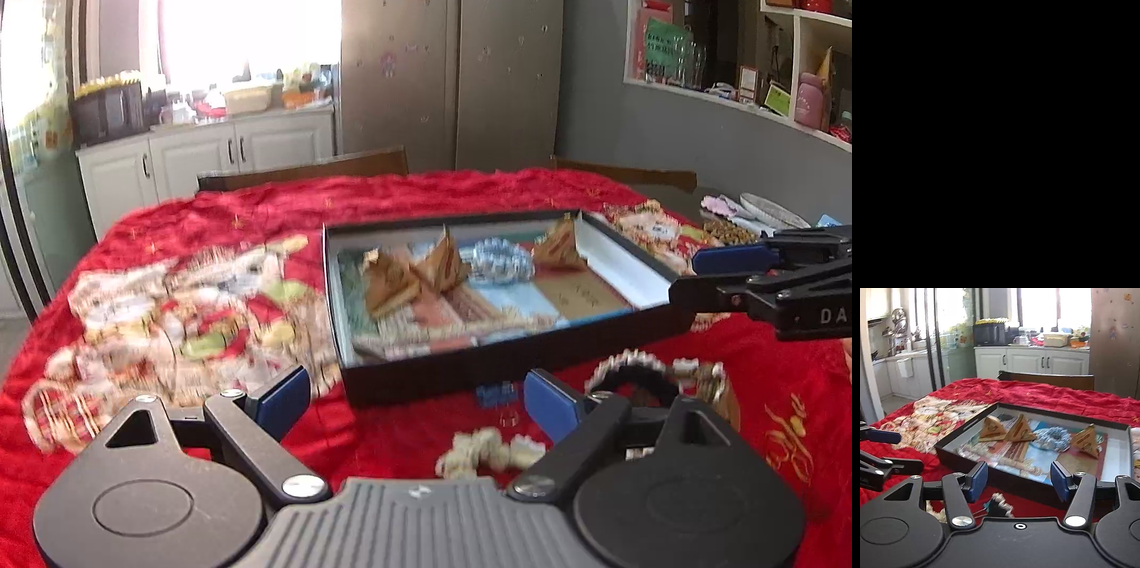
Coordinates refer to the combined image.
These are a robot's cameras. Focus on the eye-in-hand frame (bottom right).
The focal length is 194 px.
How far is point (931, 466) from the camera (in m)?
0.325
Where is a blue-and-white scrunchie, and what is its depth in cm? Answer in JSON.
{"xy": [1053, 438], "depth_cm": 38.2}
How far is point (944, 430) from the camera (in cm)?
44.5
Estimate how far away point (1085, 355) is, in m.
1.684
